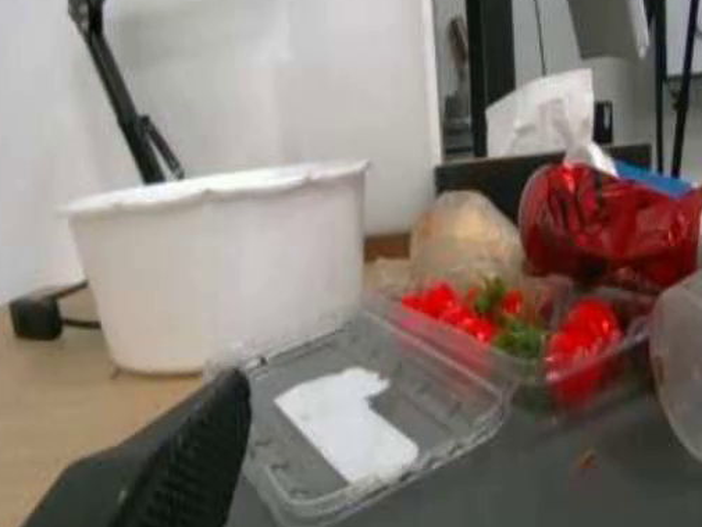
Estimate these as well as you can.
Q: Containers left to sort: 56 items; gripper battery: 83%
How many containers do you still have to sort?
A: I still have 56 containers to sort.
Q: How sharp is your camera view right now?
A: The view is rather soft and blurry, though the main objects can still be made out.
Q: I need to know which of the surface at (608, 366) and the surface at (427, 53) is farther from the camera. Use a full sentence.
A: Of the surface at (608, 366) and the surface at (427, 53), the camera is farther from the surface at (427, 53).
Q: Which is nearer in depth, the surface at (626, 75) or the surface at (597, 4)? Use a full sentence.
A: Between the surface at (626, 75) and the surface at (597, 4), the one that comes first in depth is the surface at (597, 4).
Q: Range to the dark grey mat at (578, 524)? Use a full sentence.
A: The camera sees the dark grey mat at (578, 524) at a depth of 9.1 inches.
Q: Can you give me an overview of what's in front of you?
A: I see a large white tub on a light wooden surface, with an open clear plastic container with a white label in front of it. To the right are red fruits with green leaves in clear plastic packaging, a shiny red packet and part of another clear container. A dark grey surface lies under some of these items, and there are white panels and black stands behind.
